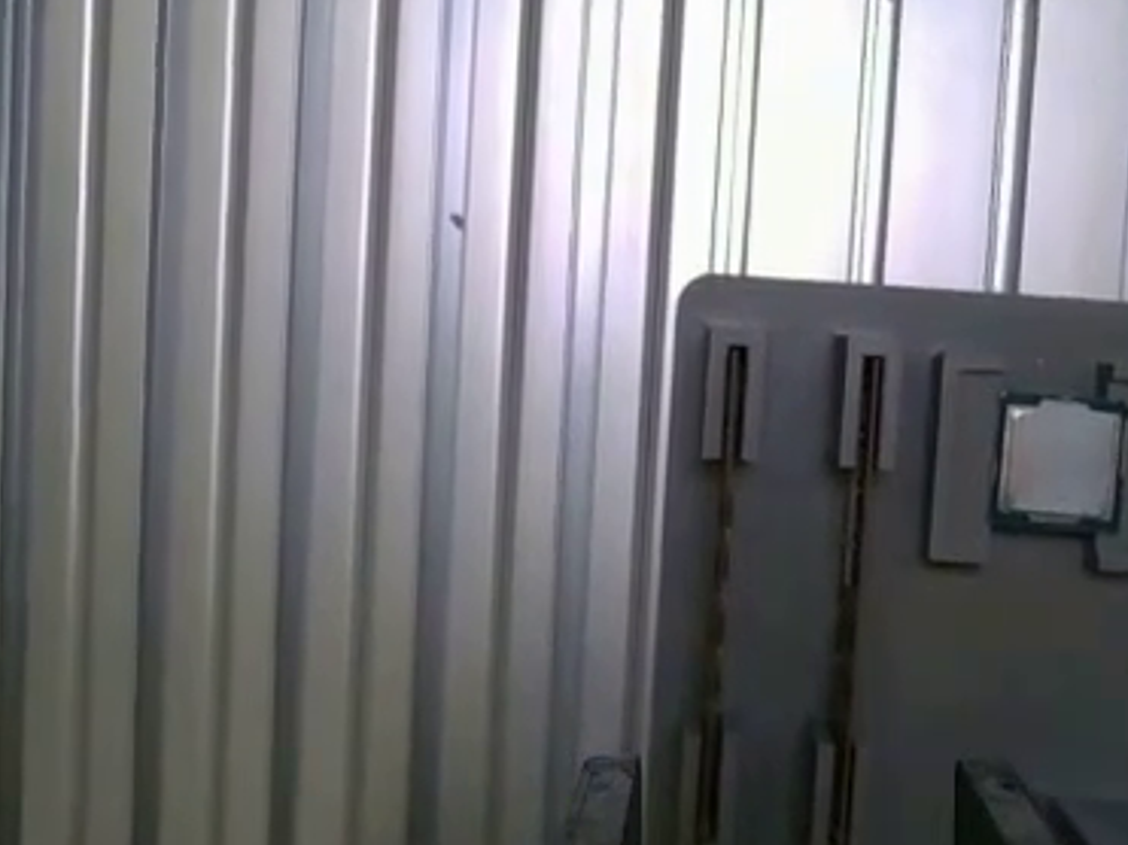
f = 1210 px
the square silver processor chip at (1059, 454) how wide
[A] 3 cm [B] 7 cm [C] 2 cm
[A]

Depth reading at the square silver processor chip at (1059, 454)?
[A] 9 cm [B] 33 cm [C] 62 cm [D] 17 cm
[B]

